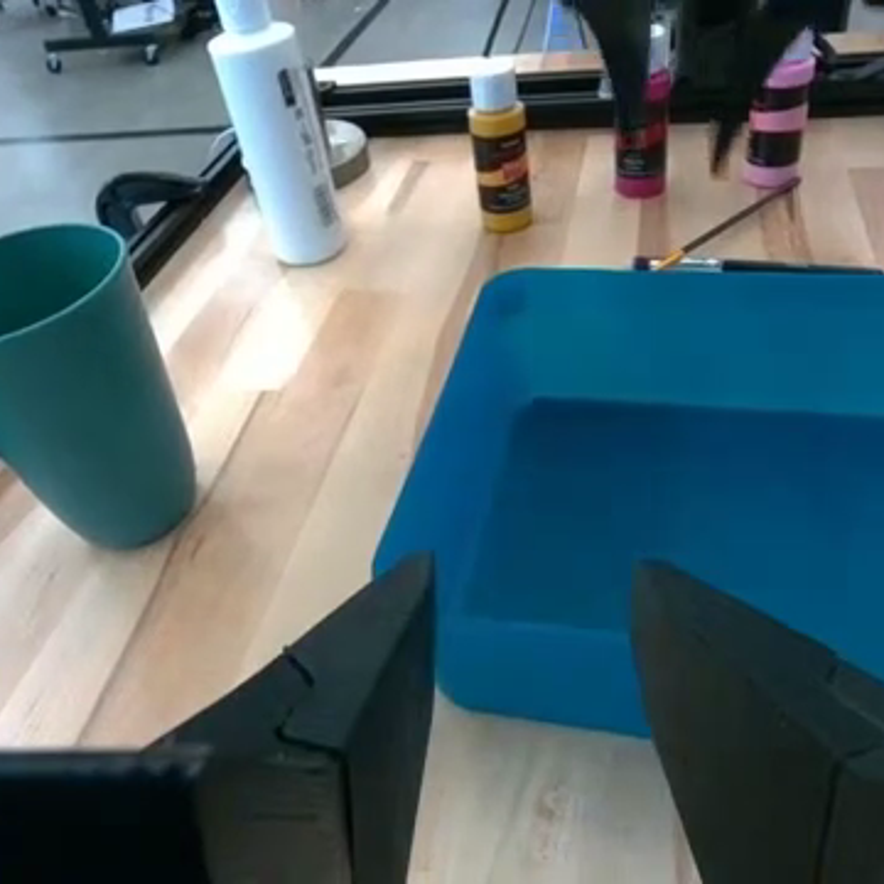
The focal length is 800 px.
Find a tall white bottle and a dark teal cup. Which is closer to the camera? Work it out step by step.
Tall white bottle: pixel (261, 69), depth: about 43.3 cm
Dark teal cup: pixel (92, 413), depth: about 30.4 cm
Depths: 30.4 < 43.3
Answer: dark teal cup
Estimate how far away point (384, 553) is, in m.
0.25
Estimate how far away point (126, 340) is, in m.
0.29
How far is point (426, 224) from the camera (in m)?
0.54
